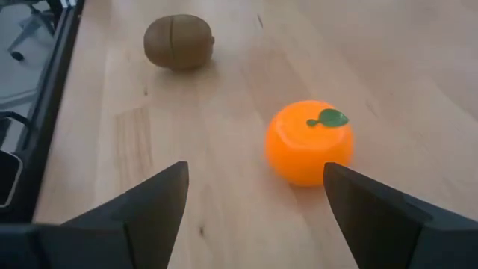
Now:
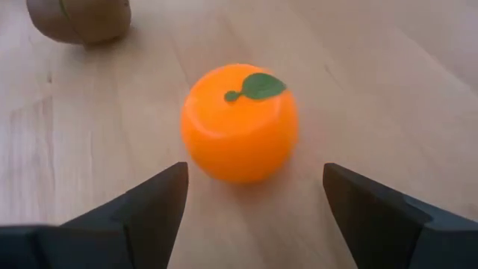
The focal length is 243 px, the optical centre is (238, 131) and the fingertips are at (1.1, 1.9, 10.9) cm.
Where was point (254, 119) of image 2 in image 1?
[327, 140]
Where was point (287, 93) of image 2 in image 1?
[349, 125]
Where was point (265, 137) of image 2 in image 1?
[333, 154]
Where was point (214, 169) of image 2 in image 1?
[291, 173]
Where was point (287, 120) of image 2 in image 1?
[348, 143]
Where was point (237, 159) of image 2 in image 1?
[311, 167]
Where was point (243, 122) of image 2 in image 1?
[319, 141]
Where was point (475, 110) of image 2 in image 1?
out of view
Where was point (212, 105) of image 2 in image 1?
[297, 127]
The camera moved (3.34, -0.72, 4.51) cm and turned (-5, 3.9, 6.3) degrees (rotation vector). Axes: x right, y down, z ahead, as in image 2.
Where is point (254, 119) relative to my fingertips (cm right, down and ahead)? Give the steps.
Same point in image 1: (327, 140)
Lens distortion: small
Corrected for the turn = (327, 140) rotated by (5, -3.9, -6.3) degrees = (308, 110)
Shift in x = 308 − 254 = 54 px
Pixels from centre = 308 − 238 = 70 px
Depth = (focal length × move right − pixels from centre × move ahead) ÷ shift = (243 × 3.34 − 70 × 4.51) ÷ 54 = (811.62 − 315.7) ÷ 54 = 495.92 ÷ 54 = 9.2 cm
Right of the camera = (x − centre x) × depth ÷ focal length = (254 − 238) × 9.2 ÷ 243 = 0.6 cm
Down from the camera = (y − centre y) × depth ÷ focal length = (119 − 131) × 9.2 ÷ 243 = -0.5 cm
Offset = (right, down, depth) − fingertips = (0.6, -0.5, 9.2) − (1.1, 1.9, 10.9) = (-0.5, -2.4, -1.7) cm
Between the fingers? no
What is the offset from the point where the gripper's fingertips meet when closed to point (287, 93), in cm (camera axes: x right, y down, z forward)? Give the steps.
Same point in image 1: (349, 125)
Lens distortion: small
Corrected for the turn = (349, 125) rotated by (5, -3.9, -6.3) degrees = (328, 93)
Shift in x = 328 − 287 = 41 px
Pixels from centre = 328 − 238 = 90 px
Depth = (focal length × move right − pixels from centre × move ahead) ÷ shift = (243 × 3.34 − 90 × 4.51) ÷ 41 = (811.62 − 405.9) ÷ 41 = 405.72 ÷ 41 = 9.9 cm
Right of the camera = (x − centre x) × depth ÷ focal length = (287 − 238) × 9.9 ÷ 243 = 2.0 cm
Down from the camera = (y − centre y) × depth ÷ focal length = (93 − 131) × 9.9 ÷ 243 = -1.5 cm
Offset = (right, down, depth) − fingertips = (2.0, -1.5, 9.9) − (1.1, 1.9, 10.9) = (0.9, -3.4, -1.0) cm
Between the fingers? no
